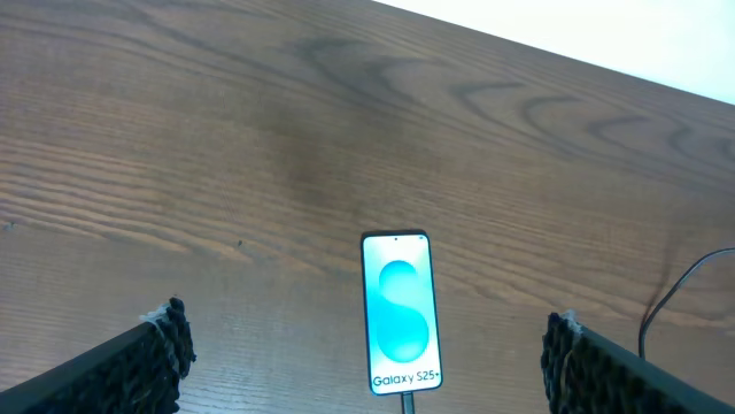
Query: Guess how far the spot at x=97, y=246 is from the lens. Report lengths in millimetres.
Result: 346 millimetres or so.
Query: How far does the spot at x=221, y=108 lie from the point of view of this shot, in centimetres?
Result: Roughly 40 centimetres.
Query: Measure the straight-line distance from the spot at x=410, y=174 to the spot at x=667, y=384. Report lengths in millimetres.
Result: About 375 millimetres.
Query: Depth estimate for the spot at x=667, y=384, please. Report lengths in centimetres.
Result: I'd estimate 6 centimetres.
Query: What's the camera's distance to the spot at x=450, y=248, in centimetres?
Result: Estimated at 42 centimetres.
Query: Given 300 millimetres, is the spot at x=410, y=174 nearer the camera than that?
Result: Nope
